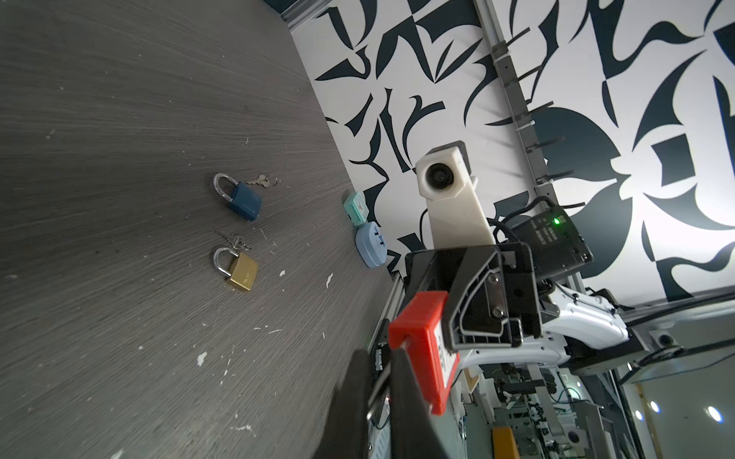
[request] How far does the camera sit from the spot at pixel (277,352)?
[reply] 31.1 cm.
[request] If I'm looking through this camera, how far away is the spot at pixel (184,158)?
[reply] 28.2 cm.
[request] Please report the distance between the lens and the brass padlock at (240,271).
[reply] 29.0 cm.
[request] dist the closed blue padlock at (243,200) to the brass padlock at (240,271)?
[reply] 8.5 cm.
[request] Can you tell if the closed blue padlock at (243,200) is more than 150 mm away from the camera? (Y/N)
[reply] Y.
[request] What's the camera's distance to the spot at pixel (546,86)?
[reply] 59.9 cm.
